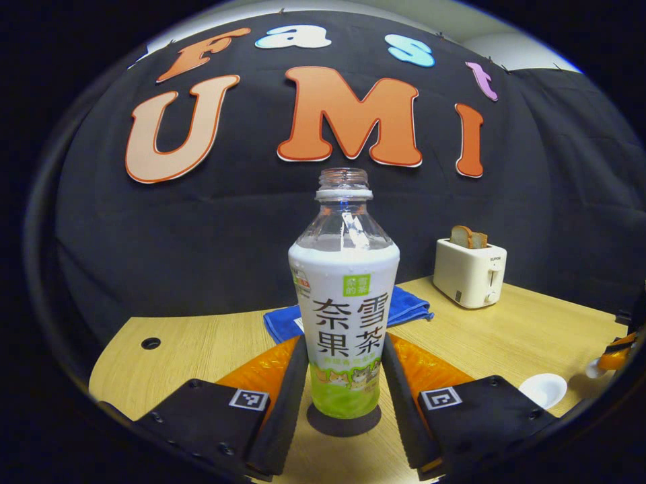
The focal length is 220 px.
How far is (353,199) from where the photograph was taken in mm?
101

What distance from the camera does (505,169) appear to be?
59.3 cm

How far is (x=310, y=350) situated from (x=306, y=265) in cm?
6.7

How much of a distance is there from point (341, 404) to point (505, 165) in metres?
1.000

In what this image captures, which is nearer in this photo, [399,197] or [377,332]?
[377,332]

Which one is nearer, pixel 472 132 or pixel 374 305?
pixel 374 305

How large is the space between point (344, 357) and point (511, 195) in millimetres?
935

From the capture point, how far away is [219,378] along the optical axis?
0.253 m

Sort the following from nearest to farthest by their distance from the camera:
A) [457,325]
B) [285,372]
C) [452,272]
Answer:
[285,372] → [457,325] → [452,272]

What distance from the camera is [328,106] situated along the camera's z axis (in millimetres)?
414

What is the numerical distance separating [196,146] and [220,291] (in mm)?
378

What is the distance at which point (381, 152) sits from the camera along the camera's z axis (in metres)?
0.478

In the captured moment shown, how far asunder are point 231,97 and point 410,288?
2.447ft

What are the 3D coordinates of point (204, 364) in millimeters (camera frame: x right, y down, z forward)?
(-221, 243, 283)

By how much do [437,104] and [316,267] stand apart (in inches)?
28.91

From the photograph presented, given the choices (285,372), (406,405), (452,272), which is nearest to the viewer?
(406,405)

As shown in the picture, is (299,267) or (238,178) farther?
(238,178)

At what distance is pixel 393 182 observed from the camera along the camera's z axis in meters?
0.511

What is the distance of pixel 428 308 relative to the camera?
451mm

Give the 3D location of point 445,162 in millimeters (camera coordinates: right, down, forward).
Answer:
(367, -281, 537)

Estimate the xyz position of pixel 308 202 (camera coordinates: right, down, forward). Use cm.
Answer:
(-3.3, -10.0, 46.4)

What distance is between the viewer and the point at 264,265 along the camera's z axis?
1.548 ft

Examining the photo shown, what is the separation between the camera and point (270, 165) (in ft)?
1.379
